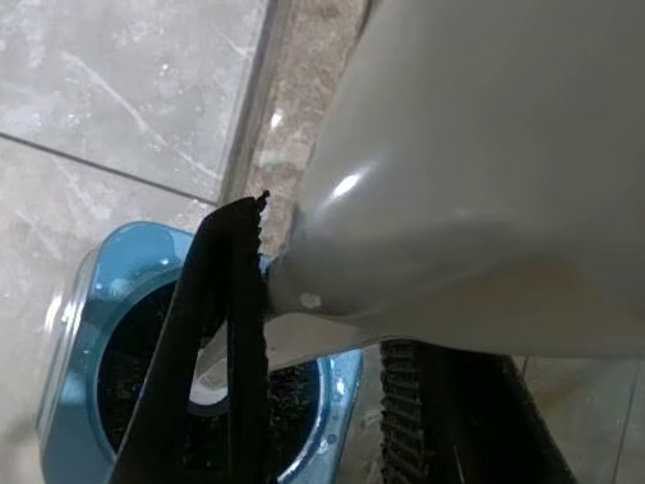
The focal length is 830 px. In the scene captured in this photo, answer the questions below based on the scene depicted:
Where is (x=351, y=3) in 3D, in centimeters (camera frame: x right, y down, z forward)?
(1.4, -12.8, 45.0)

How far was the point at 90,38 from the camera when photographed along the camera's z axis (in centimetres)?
44.9

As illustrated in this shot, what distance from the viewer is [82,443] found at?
26.5 centimetres

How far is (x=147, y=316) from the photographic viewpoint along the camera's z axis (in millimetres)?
278

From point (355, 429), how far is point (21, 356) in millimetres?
203

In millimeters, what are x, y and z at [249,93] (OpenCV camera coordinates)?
(-43, -85, 476)

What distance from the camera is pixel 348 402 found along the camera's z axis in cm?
29.8

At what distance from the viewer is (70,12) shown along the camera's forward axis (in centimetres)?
44.6

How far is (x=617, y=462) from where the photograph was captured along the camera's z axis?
52.9 cm

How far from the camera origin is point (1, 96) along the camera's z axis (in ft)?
1.403

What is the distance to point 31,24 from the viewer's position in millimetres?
437
